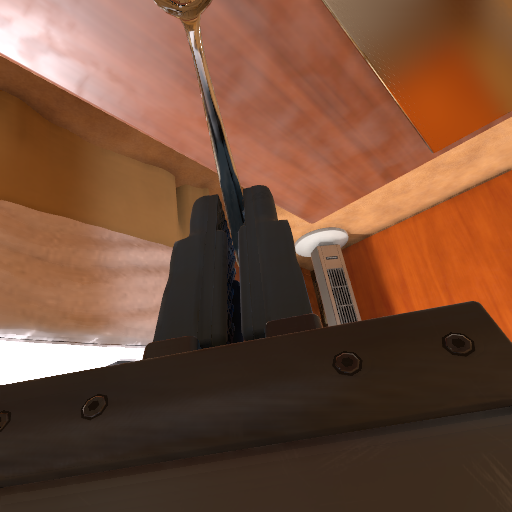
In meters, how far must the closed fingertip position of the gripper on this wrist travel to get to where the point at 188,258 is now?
0.046

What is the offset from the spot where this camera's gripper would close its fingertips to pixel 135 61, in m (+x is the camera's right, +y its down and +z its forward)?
(-0.082, -0.130, 0.124)

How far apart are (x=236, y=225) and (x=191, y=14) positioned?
2.93 inches

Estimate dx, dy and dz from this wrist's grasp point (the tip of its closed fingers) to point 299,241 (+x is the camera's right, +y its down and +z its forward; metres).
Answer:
(0.226, -0.058, 1.719)

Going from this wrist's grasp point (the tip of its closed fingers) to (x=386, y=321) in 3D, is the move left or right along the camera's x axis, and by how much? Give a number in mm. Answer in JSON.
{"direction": "right", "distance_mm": 30}

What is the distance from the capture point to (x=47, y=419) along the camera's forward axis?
6.3cm

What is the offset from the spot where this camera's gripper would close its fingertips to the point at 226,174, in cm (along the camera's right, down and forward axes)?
(-0.4, -1.7, -1.1)

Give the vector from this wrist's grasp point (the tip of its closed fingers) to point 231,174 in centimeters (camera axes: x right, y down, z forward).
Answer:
(-0.2, -1.7, -1.0)

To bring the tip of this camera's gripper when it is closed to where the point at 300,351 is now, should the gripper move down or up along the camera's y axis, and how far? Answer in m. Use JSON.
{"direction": "down", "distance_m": 0.031}

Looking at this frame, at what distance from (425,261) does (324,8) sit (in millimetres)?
1659

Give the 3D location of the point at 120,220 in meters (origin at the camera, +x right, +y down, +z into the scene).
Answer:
(-0.375, -0.098, 1.030)

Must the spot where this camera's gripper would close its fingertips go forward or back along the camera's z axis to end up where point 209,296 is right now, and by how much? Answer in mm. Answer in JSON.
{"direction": "back", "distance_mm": 56}

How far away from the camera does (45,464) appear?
0.057m

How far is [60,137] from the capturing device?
1000mm

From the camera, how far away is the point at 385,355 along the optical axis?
60mm

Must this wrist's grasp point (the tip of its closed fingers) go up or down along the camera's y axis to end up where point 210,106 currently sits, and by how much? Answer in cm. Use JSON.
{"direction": "up", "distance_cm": 3.7}

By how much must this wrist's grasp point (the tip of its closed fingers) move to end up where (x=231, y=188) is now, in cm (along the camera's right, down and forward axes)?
(-0.2, -1.2, -0.7)

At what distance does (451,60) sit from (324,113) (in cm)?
11.0

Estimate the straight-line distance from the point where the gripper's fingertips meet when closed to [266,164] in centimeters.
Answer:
26.7

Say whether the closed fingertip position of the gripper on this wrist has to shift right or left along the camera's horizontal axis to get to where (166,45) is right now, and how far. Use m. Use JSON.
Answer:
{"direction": "left", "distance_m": 0.058}
